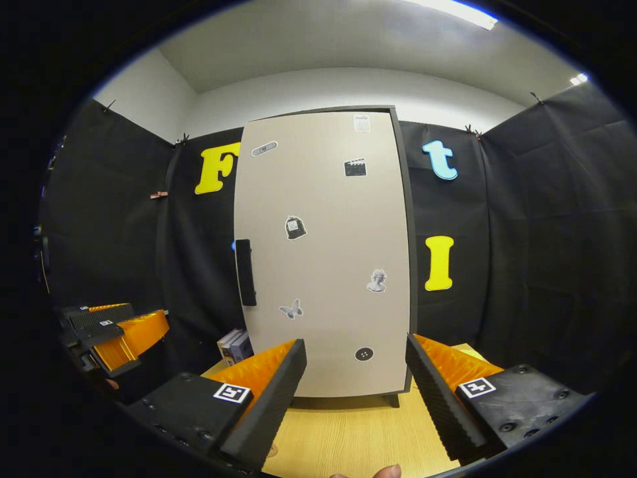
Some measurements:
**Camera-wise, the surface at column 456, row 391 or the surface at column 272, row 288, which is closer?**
the surface at column 456, row 391

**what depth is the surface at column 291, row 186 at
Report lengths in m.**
0.367 m

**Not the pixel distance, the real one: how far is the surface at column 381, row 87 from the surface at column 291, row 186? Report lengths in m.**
1.217 m

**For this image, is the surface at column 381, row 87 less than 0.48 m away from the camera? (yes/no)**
no

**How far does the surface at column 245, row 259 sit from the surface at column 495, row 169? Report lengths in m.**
1.135 m

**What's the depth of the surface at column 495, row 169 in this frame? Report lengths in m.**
0.722 m

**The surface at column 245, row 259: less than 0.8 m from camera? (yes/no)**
yes

